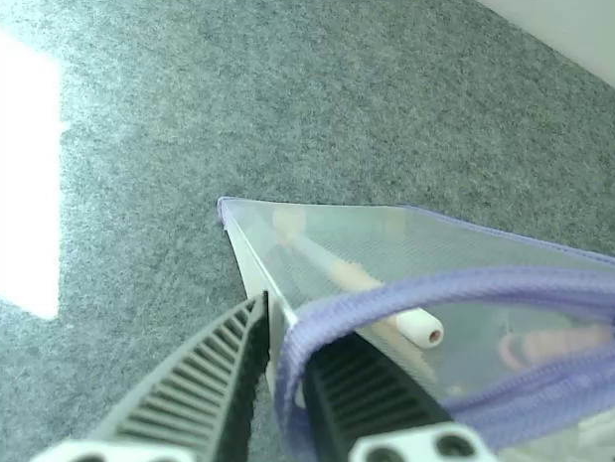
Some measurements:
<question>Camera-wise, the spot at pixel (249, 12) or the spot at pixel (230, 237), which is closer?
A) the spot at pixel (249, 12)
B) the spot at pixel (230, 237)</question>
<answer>B</answer>
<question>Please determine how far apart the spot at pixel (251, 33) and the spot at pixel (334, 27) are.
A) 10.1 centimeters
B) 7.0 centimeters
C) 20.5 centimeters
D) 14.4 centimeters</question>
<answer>B</answer>
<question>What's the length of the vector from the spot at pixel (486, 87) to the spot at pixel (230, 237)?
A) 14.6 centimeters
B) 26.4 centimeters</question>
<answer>B</answer>
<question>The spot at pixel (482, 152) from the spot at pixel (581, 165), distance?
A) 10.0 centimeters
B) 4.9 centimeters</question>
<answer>A</answer>
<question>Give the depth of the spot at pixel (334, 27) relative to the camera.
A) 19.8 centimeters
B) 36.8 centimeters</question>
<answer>B</answer>
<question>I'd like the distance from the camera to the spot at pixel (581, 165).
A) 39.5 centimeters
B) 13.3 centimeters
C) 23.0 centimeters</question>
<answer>A</answer>
